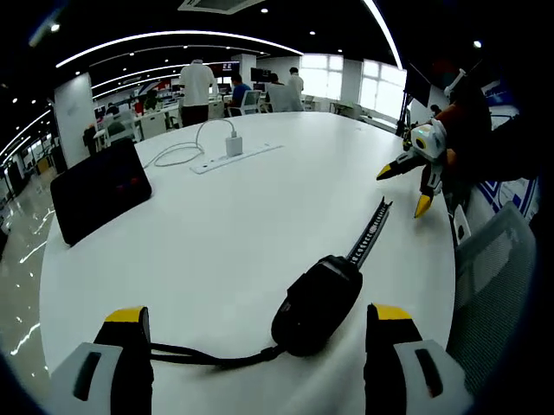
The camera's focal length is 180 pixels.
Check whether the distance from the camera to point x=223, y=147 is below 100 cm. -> Yes.
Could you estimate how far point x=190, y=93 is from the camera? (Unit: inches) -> 88.6 in.
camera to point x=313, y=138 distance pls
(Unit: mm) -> 682 mm.
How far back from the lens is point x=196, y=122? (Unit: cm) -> 259.8 cm.
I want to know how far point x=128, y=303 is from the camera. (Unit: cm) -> 16.3 cm.
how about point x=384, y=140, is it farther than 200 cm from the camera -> No.
